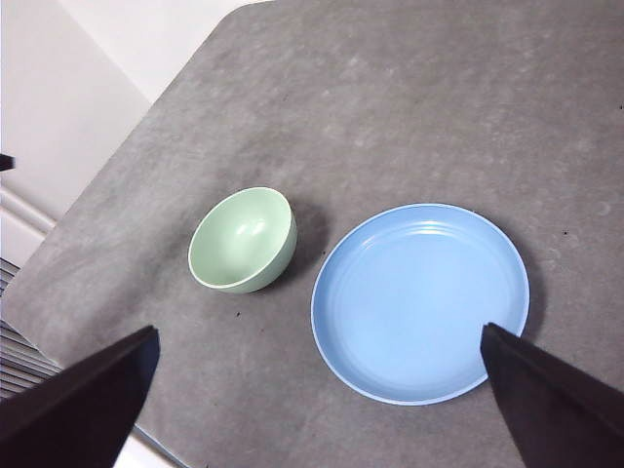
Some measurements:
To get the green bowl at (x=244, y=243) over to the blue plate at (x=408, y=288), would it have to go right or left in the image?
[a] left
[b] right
b
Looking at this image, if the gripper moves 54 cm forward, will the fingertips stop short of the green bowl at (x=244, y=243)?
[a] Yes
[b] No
b
